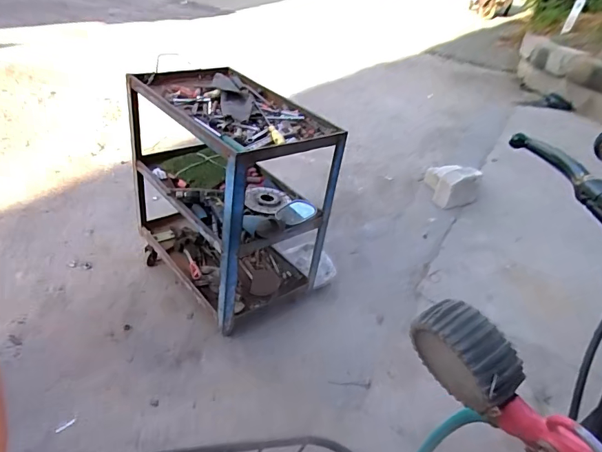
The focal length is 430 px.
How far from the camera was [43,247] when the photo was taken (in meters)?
1.812

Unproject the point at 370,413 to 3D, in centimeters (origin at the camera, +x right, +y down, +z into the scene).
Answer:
(21.4, 57.8, 132.3)

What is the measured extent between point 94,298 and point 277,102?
3.218 feet

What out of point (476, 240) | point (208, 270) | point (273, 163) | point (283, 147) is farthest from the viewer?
point (273, 163)

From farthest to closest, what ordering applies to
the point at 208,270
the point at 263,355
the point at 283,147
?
the point at 208,270, the point at 263,355, the point at 283,147

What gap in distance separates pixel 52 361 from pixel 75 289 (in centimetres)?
31.5

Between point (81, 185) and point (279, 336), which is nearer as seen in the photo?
point (279, 336)

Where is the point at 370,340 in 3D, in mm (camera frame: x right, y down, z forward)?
(255, 418, 1559)

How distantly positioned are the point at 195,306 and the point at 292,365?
401mm

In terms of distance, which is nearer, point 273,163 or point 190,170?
point 190,170

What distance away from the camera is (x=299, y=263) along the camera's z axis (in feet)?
5.072

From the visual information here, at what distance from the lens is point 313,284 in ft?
5.145

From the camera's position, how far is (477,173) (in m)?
2.299

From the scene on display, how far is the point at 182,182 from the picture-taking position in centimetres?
153.3

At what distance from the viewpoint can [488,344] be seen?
25.9 cm

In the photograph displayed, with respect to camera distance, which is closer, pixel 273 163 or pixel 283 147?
pixel 283 147

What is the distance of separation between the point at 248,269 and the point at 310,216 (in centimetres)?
30.2

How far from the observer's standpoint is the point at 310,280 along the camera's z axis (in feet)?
5.130

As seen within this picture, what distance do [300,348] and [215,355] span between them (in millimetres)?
291

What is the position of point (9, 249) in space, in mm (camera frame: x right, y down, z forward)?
(-1196, 97, 1754)

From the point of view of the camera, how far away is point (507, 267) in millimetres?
2011

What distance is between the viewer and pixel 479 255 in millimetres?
2056

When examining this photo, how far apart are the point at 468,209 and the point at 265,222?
141.9 centimetres
